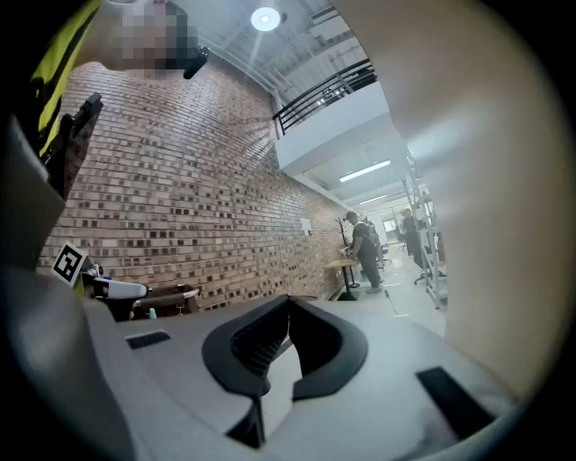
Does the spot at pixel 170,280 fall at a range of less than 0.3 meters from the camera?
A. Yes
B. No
B

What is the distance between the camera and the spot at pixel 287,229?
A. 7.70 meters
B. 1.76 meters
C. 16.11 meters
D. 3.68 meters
B

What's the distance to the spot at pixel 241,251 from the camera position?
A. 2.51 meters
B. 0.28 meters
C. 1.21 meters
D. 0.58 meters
C

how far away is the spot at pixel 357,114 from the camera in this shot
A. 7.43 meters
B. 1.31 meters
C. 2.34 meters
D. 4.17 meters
B

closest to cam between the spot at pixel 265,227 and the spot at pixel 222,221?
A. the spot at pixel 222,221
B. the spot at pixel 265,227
A

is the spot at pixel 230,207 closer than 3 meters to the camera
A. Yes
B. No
A

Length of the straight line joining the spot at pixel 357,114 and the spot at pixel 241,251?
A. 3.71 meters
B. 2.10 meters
B

